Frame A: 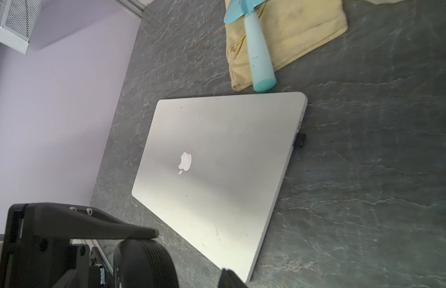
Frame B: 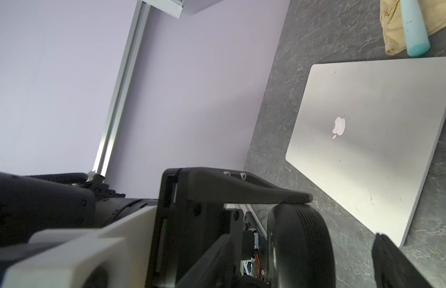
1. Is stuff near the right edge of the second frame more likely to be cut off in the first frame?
no
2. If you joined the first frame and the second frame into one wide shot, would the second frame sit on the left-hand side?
yes
